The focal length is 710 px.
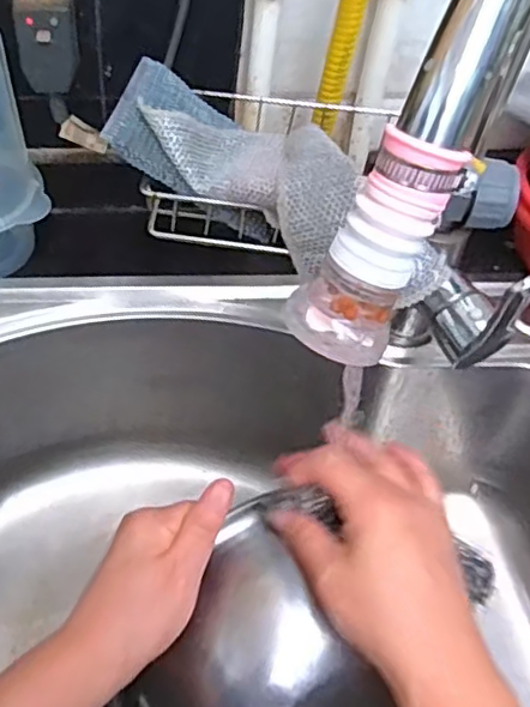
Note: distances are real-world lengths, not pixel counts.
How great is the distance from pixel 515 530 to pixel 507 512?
1.5cm

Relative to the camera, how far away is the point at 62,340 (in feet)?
1.842

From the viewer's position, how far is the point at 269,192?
388 mm

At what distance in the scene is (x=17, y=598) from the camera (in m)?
0.624

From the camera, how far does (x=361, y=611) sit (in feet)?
1.198

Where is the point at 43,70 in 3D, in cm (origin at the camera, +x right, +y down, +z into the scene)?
(-16.4, -20.9, 48.8)

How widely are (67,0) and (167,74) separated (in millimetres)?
103

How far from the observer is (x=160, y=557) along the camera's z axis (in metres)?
0.389

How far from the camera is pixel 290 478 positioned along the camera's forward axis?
0.418 meters

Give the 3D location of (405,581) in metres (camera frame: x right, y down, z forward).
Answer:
(0.063, 0.106, 0.364)

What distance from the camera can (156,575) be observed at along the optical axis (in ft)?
1.259

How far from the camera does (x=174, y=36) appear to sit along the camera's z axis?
51.6cm

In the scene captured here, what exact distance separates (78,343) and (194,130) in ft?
0.766

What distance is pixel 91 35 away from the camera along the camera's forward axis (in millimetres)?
507

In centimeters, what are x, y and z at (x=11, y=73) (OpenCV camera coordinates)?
(-18.6, -20.5, 48.2)

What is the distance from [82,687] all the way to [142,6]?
441mm
